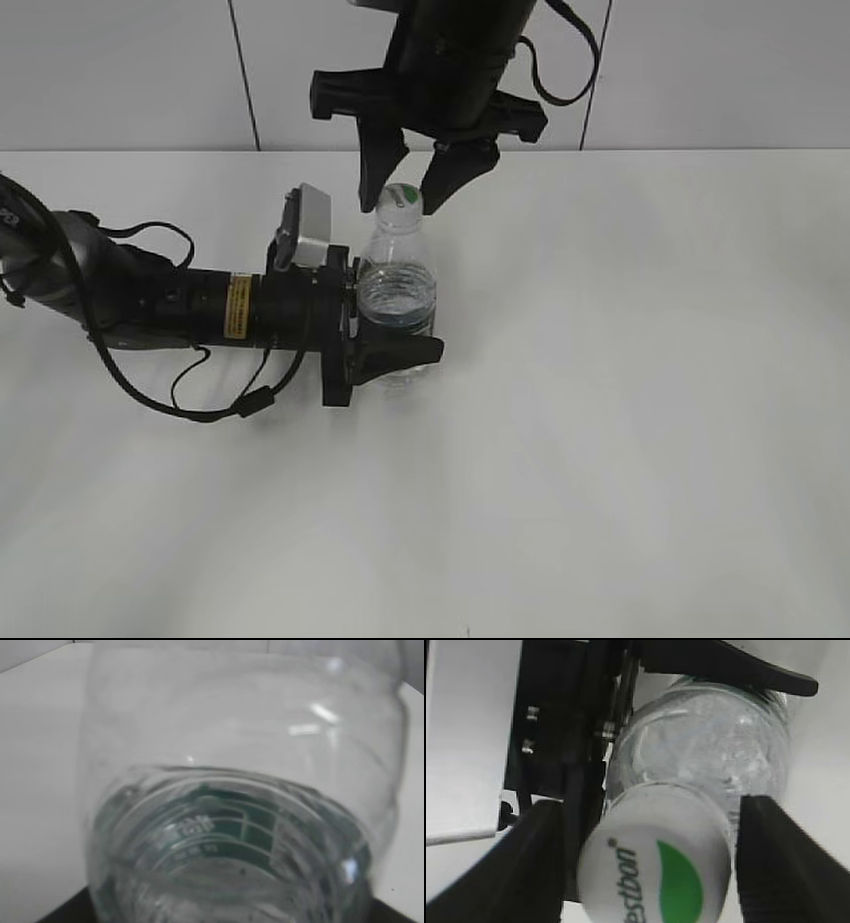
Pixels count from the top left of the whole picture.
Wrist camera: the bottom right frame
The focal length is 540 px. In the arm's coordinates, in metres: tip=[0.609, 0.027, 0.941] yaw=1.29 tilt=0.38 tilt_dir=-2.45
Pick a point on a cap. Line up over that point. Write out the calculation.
Cap: at (654, 885)
Spot straight below the gripper: (652, 837)
Error right in the picture ≈ 0.005 m
Error up in the picture ≈ -0.004 m
Picture right, in the arm's axes = (cos(yaw), sin(yaw)) = (cos(1.29), sin(1.29)) = (0.277, 0.961)
Picture up, in the arm's axes = (-sin(yaw), cos(yaw)) = (-0.961, 0.277)
Move = error right × picture right + error up × picture up = 0.005 × (0.277, 0.961) + (-0.004) × (-0.961, 0.277) = (0.005, 0.004) m
Target = tip + move = (0.609, 0.027) + (0.005, 0.004) = (0.614, 0.031) m
Length of the move = √(0.005² + 0.004²) = 0.006 m
Lined up before the move (within 0.02 m)? 0.006 < 0.02, so yes
